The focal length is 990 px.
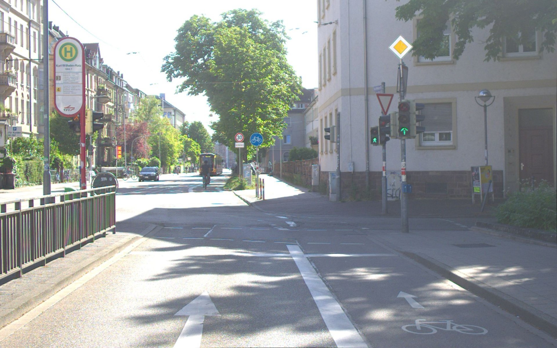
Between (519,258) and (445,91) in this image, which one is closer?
(519,258)

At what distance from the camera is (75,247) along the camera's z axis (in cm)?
1545

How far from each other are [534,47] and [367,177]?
743cm

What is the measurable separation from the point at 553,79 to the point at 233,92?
38400 millimetres

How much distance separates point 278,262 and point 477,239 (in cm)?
604

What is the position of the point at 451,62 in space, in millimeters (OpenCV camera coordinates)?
(6235, -3832, 35400)

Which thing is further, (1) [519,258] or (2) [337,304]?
(1) [519,258]

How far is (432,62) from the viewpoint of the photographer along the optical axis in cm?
3564

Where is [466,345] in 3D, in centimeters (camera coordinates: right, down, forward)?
(164, 151, 860)

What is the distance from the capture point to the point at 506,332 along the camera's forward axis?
9.27 m

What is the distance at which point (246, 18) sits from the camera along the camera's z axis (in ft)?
248

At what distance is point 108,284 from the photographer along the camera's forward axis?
1290cm

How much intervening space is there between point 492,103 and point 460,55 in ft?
6.86

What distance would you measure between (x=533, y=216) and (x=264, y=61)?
45953 millimetres

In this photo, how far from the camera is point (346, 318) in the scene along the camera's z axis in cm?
1007

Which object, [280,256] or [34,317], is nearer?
[34,317]

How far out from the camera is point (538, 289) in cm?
1153

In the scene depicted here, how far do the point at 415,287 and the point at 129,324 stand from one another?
4.50 metres

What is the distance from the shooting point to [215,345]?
853 cm

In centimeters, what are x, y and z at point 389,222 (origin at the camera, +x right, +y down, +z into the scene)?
(307, 140, 2705)

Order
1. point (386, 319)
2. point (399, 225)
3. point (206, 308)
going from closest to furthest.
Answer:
point (386, 319) → point (206, 308) → point (399, 225)

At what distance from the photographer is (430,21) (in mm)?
29743

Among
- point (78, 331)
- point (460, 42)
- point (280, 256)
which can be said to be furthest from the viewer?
point (460, 42)
